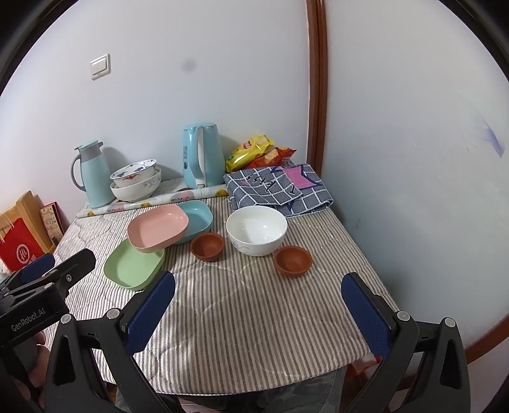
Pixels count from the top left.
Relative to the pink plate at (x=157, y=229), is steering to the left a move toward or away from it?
toward
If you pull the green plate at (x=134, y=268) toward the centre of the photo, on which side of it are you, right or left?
right
